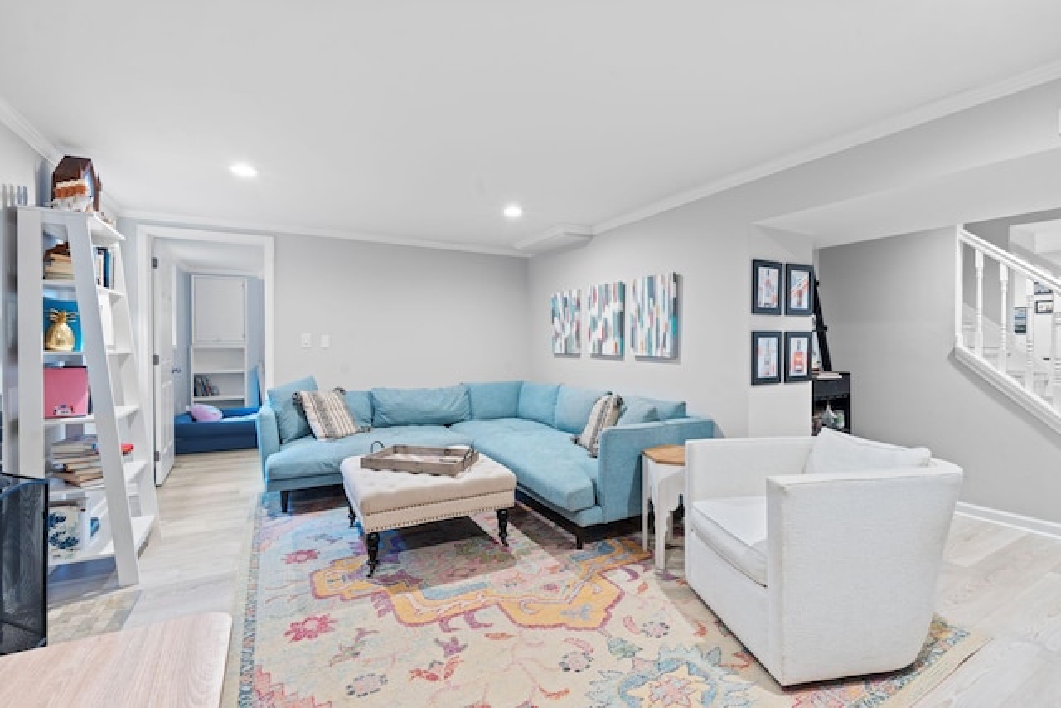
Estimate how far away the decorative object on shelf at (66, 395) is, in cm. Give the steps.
Opposite edges: (65, 366), (65, 417)
Actual span ≈ 25.7 cm
Span in pixels = 417 − 366 = 51 px
Focal length ≈ 510 px
Depth = focal length × actual span / span in pixels = 510 × 25.7 / 51 = 257.0 cm
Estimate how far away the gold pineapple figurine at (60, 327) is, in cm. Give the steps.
Opposite edges: (62, 299), (62, 351)
Actual span ≈ 26.5 cm
Span in pixels = 351 − 299 = 52 px
Depth = focal length × actual span / span in pixels = 510 × 26.5 / 52 = 259.9 cm
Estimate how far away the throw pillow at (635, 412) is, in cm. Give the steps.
Opposite edges: (617, 422), (659, 418)
Actual span ≈ 28.3 cm
Span in pixels = √((659 − 617)² + (422 − 418)²) = 42 px
Depth = focal length × actual span / span in pixels = 510 × 28.3 / 42 = 343.6 cm
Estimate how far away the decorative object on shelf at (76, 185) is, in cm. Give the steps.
Opposite edges: (85, 157), (85, 210)
Actual span ≈ 27.0 cm
Span in pixels = 210 − 157 = 53 px
Depth = focal length × actual span / span in pixels = 510 × 27.0 / 53 = 259.8 cm
